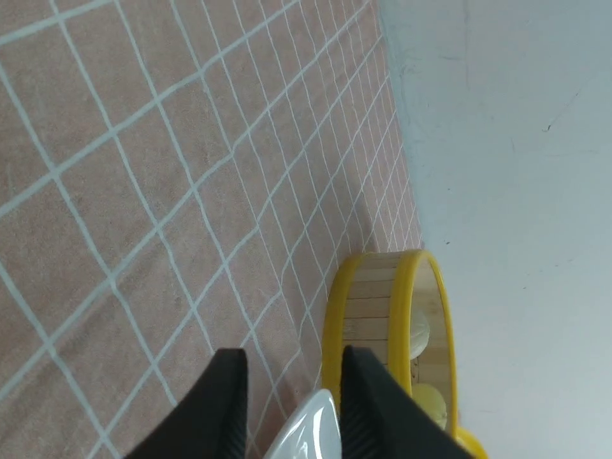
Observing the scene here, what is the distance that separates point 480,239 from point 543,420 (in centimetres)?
38.6

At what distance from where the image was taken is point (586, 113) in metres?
0.73

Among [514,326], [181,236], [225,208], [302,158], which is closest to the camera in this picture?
[181,236]

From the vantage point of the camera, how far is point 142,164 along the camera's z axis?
10.23 inches

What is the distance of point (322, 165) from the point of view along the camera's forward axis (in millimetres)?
485

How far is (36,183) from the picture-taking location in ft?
0.66

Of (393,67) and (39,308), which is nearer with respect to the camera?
(39,308)

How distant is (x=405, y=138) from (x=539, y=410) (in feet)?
1.80

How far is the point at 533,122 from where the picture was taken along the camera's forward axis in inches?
29.48

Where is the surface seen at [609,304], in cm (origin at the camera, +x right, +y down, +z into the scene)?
(43.7, 10.8, 85.8)

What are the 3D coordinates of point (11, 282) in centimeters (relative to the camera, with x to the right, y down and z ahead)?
(-9.9, 1.8, 18.9)

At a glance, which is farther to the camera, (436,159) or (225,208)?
(436,159)

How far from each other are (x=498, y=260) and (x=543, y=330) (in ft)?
0.48

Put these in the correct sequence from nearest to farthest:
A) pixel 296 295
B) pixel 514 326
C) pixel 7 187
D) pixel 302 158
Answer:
pixel 7 187, pixel 296 295, pixel 302 158, pixel 514 326

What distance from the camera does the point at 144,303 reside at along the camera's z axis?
251 mm

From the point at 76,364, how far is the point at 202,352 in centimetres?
8.7

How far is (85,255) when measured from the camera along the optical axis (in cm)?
22.1

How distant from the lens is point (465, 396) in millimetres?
1042

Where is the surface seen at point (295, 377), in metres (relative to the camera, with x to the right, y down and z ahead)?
(-0.007, 0.101, 0.392)

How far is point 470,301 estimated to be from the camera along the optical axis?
922 mm

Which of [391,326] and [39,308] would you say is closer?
[39,308]

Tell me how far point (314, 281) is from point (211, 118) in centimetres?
17.2

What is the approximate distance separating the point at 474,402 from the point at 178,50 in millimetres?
927
